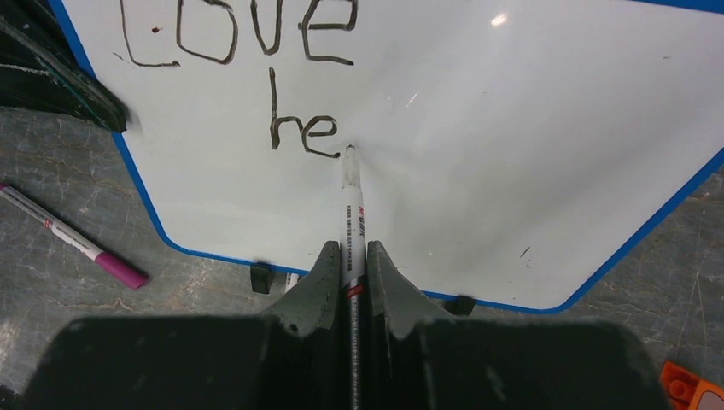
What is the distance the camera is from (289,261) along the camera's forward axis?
0.27 meters

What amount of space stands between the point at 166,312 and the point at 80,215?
10.6 cm

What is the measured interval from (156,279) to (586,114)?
317 millimetres

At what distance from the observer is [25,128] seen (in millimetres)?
298

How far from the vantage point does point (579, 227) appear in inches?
8.03

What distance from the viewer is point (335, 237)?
23.8 cm

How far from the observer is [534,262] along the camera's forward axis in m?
0.23

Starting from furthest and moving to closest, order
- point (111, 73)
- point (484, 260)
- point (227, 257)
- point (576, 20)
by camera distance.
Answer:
point (227, 257) → point (484, 260) → point (111, 73) → point (576, 20)

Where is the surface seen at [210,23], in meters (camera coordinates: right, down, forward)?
(-0.061, -0.075, 0.149)

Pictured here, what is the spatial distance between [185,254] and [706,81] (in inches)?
13.00

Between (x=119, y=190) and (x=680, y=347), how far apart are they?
477mm

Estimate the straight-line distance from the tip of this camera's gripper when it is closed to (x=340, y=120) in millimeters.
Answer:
64

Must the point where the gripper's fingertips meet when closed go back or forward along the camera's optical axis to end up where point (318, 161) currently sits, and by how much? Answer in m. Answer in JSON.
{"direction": "forward", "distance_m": 0.045}

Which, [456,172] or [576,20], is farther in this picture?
[456,172]

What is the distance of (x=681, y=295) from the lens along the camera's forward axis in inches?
11.75

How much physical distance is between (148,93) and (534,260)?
0.773 feet

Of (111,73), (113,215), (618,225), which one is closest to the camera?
(111,73)

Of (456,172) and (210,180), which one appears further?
(210,180)

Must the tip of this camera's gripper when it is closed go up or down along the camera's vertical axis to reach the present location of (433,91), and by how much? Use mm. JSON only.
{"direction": "up", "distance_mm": 66}

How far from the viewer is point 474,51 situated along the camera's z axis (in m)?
0.14

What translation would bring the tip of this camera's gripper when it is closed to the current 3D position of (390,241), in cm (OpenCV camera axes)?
(2.0, 0.5, 8.4)

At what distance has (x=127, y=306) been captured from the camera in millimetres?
302

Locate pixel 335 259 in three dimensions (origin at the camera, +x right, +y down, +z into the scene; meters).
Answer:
(-0.008, 0.017, 0.118)

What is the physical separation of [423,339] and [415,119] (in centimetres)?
14.7

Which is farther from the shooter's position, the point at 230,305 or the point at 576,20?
the point at 230,305

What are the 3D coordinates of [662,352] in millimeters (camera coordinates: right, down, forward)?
(249, 120, 300)

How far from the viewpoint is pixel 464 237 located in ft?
0.73
